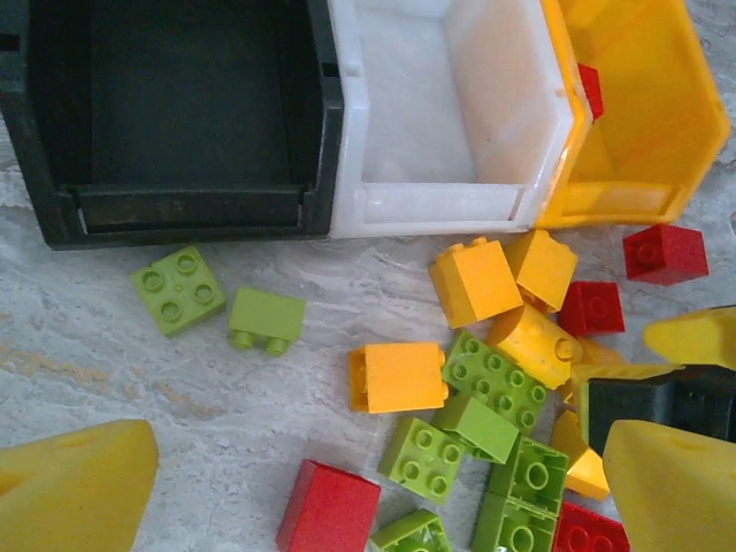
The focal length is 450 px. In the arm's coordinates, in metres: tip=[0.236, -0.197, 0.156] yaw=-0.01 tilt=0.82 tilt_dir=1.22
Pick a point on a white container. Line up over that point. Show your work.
White container: at (458, 125)
Going straight down, the gripper lands at: (283, 432)
Error right in the image ≈ 0.103 m
Error up in the image ≈ 0.194 m
Image right, in the arm's axes = (cos(yaw), sin(yaw)) = (cos(-0.01), sin(-0.01)) = (1.000, -0.010)
Image up, in the arm's axes = (-sin(yaw), cos(yaw)) = (0.010, 1.000)
Move = error right * image right + error up * image up = 0.103 * (1.000, -0.010) + 0.194 * (0.010, 1.000) = (0.105, 0.193) m
Goal = tip + move = (0.236, -0.197) + (0.105, 0.193) = (0.341, -0.004) m
Distance to move = sqrt(0.105^2 + 0.193^2) = 0.220 m
Already lined up (within 0.02 m)? 0.220 >= 0.02, so no
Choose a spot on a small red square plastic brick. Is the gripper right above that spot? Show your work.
Small red square plastic brick: at (334, 503)
Going straight down, the gripper lands at: (283, 432)
Error right in the image ≈ 0.019 m
Error up in the image ≈ -0.029 m
Image right, in the arm's axes = (cos(yaw), sin(yaw)) = (cos(-0.01), sin(-0.01)) = (1.000, -0.010)
Image up, in the arm's axes = (-sin(yaw), cos(yaw)) = (0.010, 1.000)
Move = error right * image right + error up * image up = 0.019 * (1.000, -0.010) + (-0.029) * (0.010, 1.000) = (0.019, -0.029) m
Goal = tip + move = (0.236, -0.197) + (0.019, -0.029) = (0.255, -0.226) m
Distance to move = sqrt(0.019^2 + (-0.029)^2) = 0.035 m
Lined up (within 0.02 m)? 0.035 >= 0.02, so no
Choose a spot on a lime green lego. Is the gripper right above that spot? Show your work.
Lime green lego: at (179, 292)
Going straight down, the gripper lands at: (283, 432)
Error right in the image ≈ -0.054 m
Error up in the image ≈ 0.060 m
Image right, in the arm's axes = (cos(yaw), sin(yaw)) = (cos(-0.01), sin(-0.01)) = (1.000, -0.010)
Image up, in the arm's axes = (-sin(yaw), cos(yaw)) = (0.010, 1.000)
Move = error right * image right + error up * image up = -0.054 * (1.000, -0.010) + 0.060 * (0.010, 1.000) = (-0.053, 0.061) m
Goal = tip + move = (0.236, -0.197) + (-0.053, 0.061) = (0.183, -0.136) m
Distance to move = sqrt((-0.053)^2 + 0.061^2) = 0.081 m
Lined up (within 0.02 m)? 0.081 >= 0.02, so no
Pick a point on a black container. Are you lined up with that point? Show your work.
Black container: at (167, 121)
Going straight down, the gripper lands at: (283, 432)
Error right in the image ≈ -0.073 m
Error up in the image ≈ 0.157 m
Image right, in the arm's axes = (cos(yaw), sin(yaw)) = (cos(-0.01), sin(-0.01)) = (1.000, -0.010)
Image up, in the arm's axes = (-sin(yaw), cos(yaw)) = (0.010, 1.000)
Move = error right * image right + error up * image up = -0.073 * (1.000, -0.010) + 0.157 * (0.010, 1.000) = (-0.071, 0.158) m
Goal = tip + move = (0.236, -0.197) + (-0.071, 0.158) = (0.165, -0.039) m
Distance to move = sqrt((-0.071)^2 + 0.158^2) = 0.173 m
Lined up (within 0.02 m)? 0.173 >= 0.02, so no
